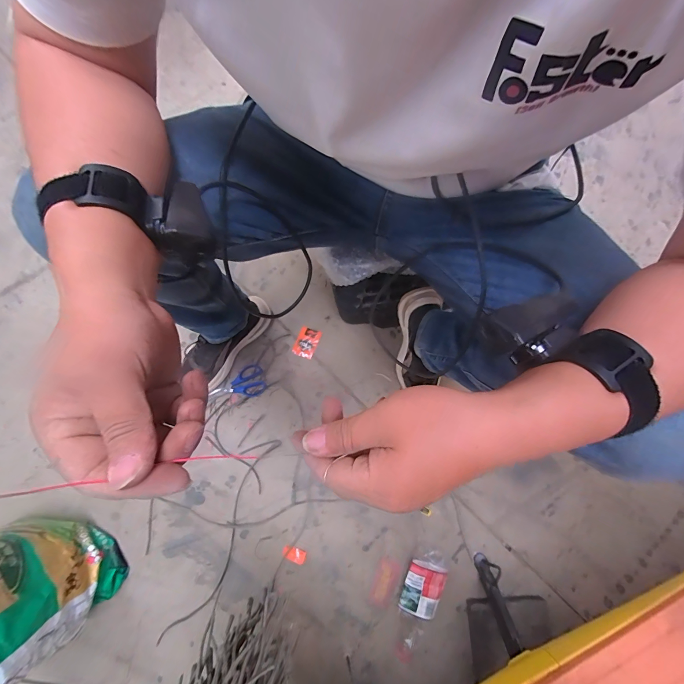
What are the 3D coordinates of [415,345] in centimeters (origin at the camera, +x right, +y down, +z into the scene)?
(14.4, 0.6, 64.1)

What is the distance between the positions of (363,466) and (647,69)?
0.812ft

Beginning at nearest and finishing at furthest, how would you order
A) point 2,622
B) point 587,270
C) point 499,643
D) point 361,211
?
1. point 587,270
2. point 361,211
3. point 2,622
4. point 499,643

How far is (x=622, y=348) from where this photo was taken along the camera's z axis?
7.50 inches

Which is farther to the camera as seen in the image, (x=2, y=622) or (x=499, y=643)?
(x=499, y=643)

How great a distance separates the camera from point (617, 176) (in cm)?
88.4

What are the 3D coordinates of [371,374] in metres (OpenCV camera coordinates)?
(0.069, 0.078, 0.773)

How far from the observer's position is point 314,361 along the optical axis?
0.777 metres

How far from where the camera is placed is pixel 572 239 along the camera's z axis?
32.1 centimetres

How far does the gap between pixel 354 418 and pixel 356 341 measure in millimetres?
588

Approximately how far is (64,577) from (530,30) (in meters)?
0.913

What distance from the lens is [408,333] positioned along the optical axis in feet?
2.255

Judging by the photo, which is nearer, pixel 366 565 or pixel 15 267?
pixel 366 565

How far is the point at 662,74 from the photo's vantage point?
158 mm

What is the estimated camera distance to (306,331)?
0.798 meters

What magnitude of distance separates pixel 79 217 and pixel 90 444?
14.5cm

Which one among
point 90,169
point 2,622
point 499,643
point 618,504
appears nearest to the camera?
point 90,169

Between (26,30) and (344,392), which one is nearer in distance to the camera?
(26,30)

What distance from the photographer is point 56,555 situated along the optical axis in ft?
1.917

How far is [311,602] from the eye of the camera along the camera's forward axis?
2.211 feet

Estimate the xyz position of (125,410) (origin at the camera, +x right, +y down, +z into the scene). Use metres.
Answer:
(-0.107, 0.034, 0.160)

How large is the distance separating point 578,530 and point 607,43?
34.19 inches

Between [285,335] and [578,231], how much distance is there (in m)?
0.609
